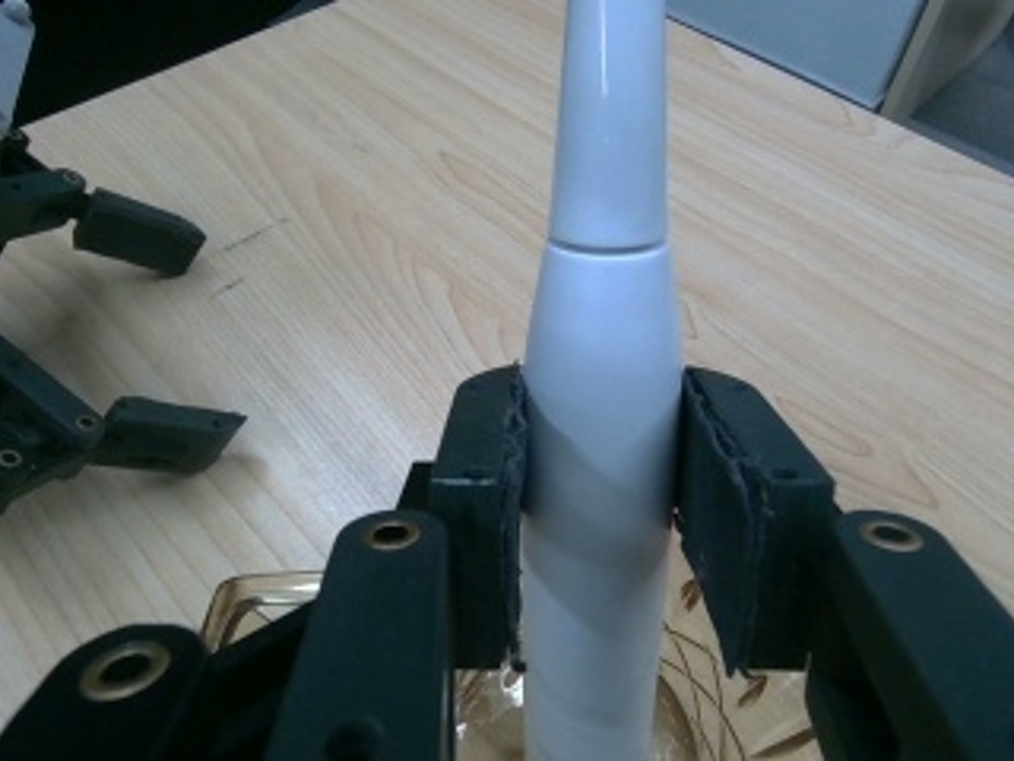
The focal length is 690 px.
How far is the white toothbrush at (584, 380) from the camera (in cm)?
9.3
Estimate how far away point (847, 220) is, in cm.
30.0
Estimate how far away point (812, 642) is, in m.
0.076
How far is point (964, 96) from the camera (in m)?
1.347
